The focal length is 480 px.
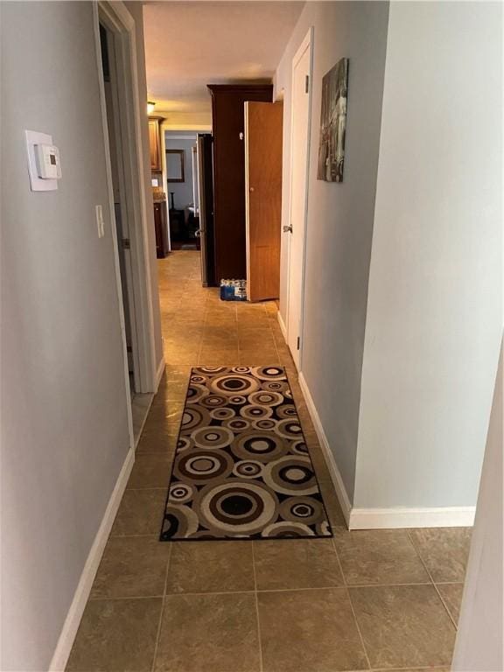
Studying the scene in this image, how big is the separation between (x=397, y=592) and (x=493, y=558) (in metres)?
0.88

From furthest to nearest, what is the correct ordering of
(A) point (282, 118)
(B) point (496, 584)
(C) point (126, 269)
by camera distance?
1. (A) point (282, 118)
2. (C) point (126, 269)
3. (B) point (496, 584)

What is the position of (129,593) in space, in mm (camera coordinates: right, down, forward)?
(-402, 848, 1575)

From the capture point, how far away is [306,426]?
267 centimetres

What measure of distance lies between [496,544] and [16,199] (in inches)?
48.1

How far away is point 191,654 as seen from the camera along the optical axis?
4.54 ft

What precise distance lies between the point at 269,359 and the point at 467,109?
2407 mm

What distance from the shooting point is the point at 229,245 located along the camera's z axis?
5.78m

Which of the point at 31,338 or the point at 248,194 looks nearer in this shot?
the point at 31,338

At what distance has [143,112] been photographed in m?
2.91

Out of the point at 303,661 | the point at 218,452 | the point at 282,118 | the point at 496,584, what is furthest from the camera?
the point at 282,118

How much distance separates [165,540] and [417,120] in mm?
1696

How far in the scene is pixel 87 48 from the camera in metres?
1.70

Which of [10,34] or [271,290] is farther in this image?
[271,290]

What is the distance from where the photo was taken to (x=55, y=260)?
1.35 meters

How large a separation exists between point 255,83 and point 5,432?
535cm

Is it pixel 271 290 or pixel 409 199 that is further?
pixel 271 290

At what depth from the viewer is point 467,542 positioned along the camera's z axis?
180cm

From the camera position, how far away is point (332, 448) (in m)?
2.23

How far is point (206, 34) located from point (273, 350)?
2427 mm

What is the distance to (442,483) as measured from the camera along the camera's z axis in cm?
185

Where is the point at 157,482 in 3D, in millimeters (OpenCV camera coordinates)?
(-427, 665, 2172)

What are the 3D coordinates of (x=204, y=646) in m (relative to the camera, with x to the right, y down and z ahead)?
(-0.14, 0.91, 1.41)
